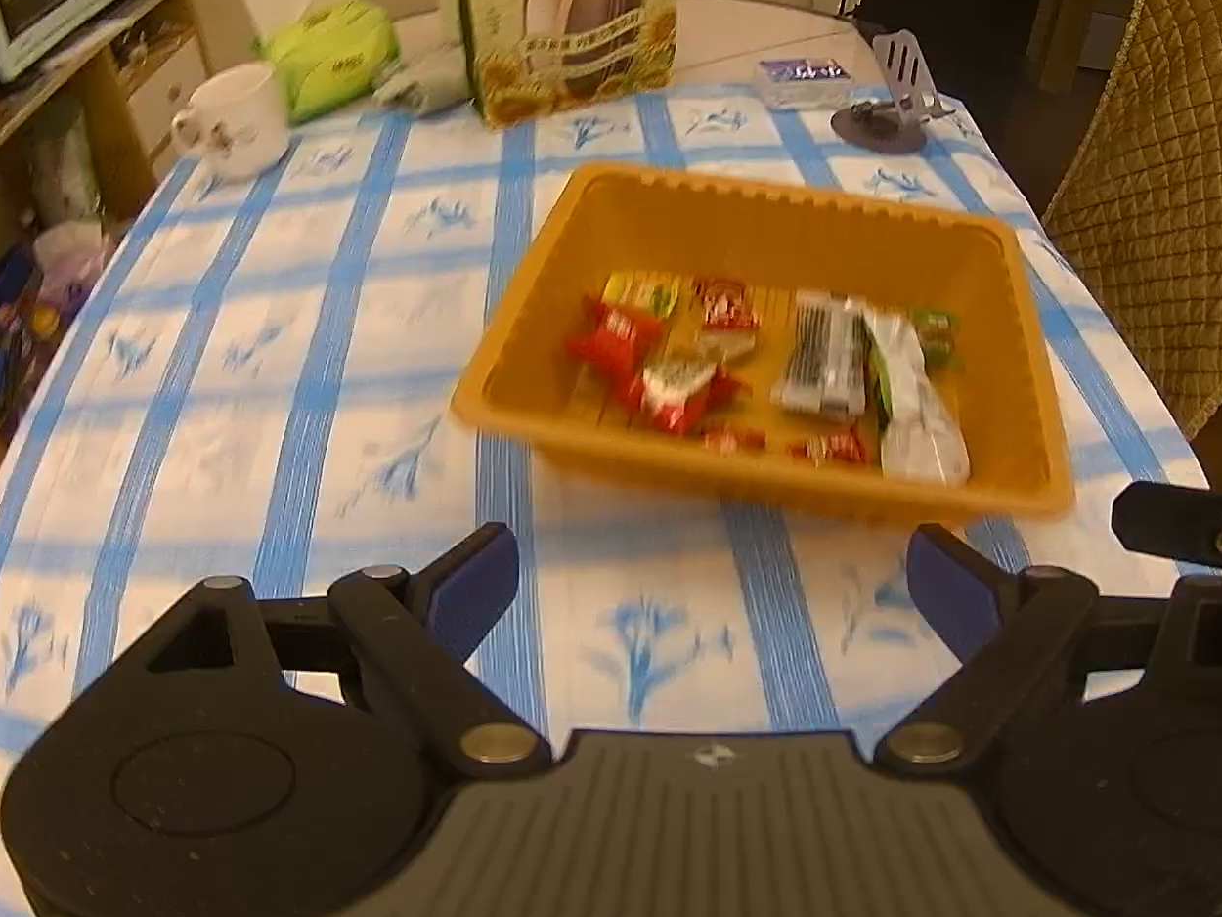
### What's nearer the camera in this picture, the white mug @ x=235, y=119 or the blue-and-white checked cloth @ x=240, y=406?
the blue-and-white checked cloth

### Longest side of the orange plastic tray @ x=772, y=239 — how long? (in mm)
276 mm

